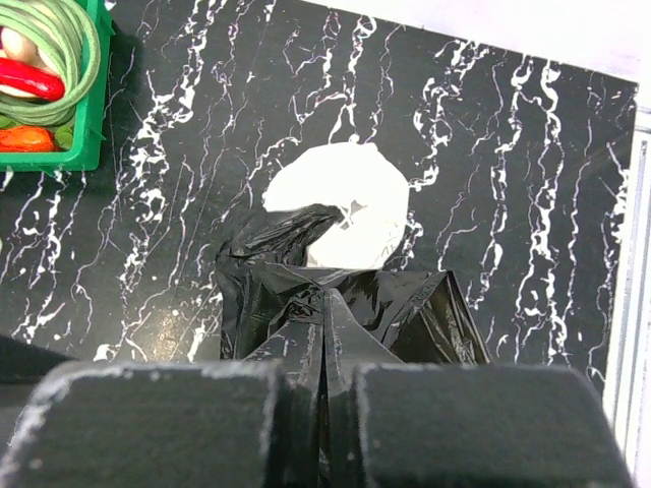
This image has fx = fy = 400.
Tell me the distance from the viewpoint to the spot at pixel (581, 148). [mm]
511

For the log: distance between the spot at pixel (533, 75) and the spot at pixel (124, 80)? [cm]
54.1

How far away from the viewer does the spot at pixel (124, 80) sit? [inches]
20.2

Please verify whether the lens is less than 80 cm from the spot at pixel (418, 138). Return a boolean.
true

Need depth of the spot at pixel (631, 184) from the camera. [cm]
50.4

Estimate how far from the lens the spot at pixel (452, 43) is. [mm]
535

